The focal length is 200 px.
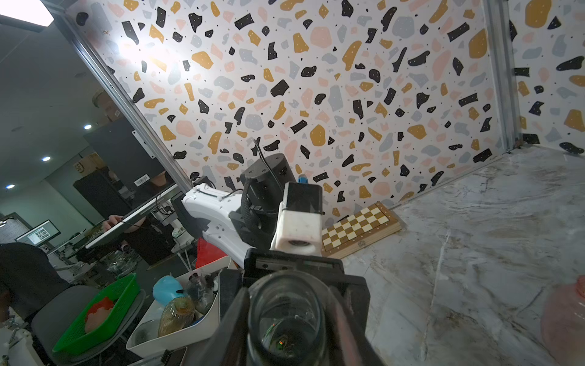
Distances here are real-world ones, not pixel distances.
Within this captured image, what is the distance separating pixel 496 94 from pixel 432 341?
682 mm

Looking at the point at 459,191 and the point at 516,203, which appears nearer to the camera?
the point at 516,203

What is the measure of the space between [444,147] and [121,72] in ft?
3.440

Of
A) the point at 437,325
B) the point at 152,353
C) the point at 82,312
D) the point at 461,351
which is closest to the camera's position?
the point at 461,351

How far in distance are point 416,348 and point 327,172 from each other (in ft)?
1.594

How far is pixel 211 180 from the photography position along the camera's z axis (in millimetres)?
741

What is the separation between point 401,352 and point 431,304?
4.17 inches

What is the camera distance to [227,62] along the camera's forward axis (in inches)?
24.42

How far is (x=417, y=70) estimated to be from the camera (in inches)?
24.04

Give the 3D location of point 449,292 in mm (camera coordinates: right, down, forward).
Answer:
(319, 204, 406)

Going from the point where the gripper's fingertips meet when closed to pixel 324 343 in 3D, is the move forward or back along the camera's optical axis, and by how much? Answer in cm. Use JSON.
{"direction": "back", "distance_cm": 2.6}

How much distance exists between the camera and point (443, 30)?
0.571 meters

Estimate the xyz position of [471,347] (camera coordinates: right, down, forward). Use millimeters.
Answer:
(296, 249, 331)

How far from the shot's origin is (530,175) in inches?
20.50

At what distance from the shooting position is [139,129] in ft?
2.153

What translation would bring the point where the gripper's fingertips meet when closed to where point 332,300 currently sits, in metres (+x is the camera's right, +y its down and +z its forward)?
(0.016, -0.010, -0.019)

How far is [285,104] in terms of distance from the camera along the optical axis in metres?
0.658

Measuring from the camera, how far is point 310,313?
3.00 inches

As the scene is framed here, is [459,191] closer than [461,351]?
No

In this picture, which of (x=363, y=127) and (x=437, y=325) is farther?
(x=363, y=127)

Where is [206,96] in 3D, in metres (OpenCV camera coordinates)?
(-0.260, -0.252, 0.650)

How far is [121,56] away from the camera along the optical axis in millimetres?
608

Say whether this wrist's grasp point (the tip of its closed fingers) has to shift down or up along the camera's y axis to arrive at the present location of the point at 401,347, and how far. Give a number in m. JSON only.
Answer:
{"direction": "down", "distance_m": 0.232}

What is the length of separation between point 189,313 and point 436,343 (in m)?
0.660

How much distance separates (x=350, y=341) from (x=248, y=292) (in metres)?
0.038

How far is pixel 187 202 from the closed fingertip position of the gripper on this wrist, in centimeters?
40.7

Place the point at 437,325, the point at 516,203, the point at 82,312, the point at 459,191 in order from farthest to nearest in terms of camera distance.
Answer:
the point at 82,312, the point at 459,191, the point at 516,203, the point at 437,325
